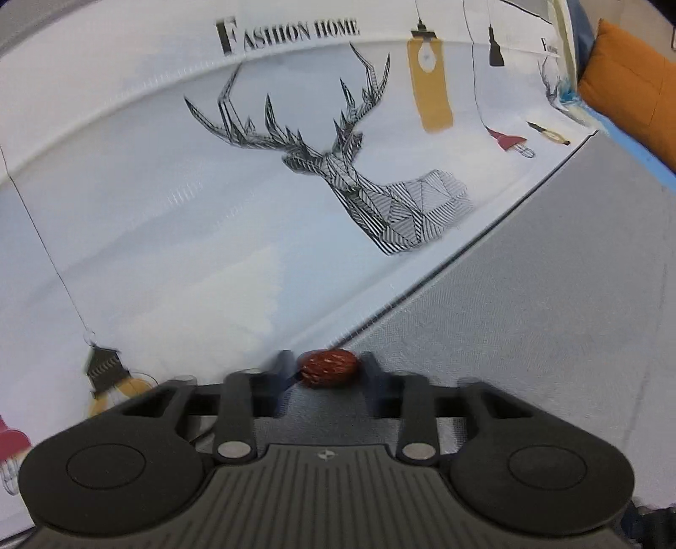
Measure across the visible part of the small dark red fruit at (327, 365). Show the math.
Physical size ≈ 2.0 cm
Opposite edges: (327, 350), (329, 388)
Apparent size = sqrt((329 - 327)^2 + (388 - 350)^2) = 38 px
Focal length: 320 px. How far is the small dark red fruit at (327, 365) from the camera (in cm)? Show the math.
Depth = focal length * physical size / apparent size = 320 * 2.0 / 38 = 16.8 cm
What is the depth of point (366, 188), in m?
0.248
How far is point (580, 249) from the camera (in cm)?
22.4
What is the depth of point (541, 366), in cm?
16.3
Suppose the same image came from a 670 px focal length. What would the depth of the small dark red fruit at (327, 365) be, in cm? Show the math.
Depth = focal length * physical size / apparent size = 670 * 2.0 / 38 = 35.3 cm
